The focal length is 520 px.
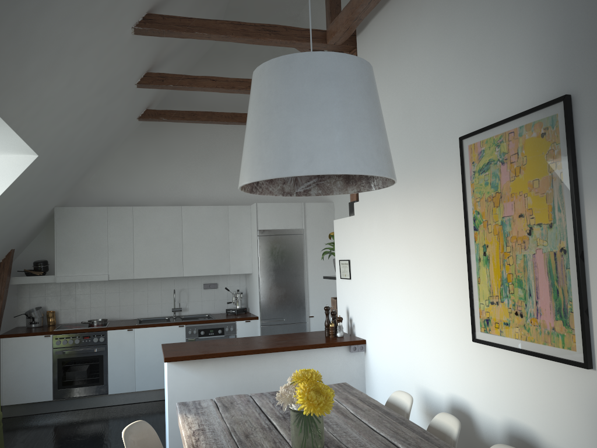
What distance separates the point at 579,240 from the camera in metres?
2.21

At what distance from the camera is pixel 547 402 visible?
2.44 metres

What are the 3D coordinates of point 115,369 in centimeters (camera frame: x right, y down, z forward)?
(-214, 169, 602)

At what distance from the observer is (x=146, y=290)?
689 cm

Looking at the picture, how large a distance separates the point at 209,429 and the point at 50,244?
192 inches

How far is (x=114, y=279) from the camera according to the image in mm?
6361

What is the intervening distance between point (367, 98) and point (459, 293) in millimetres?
1530

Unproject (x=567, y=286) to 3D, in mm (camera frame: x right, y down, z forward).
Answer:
(1184, 276, 2276)

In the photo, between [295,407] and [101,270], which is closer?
[295,407]

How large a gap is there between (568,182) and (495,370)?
1118 mm

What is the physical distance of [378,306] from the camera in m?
4.19

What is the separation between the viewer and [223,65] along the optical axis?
7422 millimetres

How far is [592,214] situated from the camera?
2.18 meters

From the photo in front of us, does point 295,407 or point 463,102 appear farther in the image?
point 463,102

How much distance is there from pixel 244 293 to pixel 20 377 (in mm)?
2876

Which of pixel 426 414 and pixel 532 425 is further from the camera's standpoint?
pixel 426 414

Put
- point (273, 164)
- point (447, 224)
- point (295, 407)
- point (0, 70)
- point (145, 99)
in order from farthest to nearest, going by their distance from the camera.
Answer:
point (145, 99) → point (447, 224) → point (0, 70) → point (295, 407) → point (273, 164)

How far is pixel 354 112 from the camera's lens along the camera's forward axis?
6.68 ft

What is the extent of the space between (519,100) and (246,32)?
252cm

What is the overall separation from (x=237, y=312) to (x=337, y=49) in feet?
12.3

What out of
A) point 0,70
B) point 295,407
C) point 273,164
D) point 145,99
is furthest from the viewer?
point 145,99

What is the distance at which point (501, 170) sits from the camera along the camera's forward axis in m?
2.68

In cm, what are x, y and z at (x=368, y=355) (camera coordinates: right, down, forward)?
(59, 112, 441)
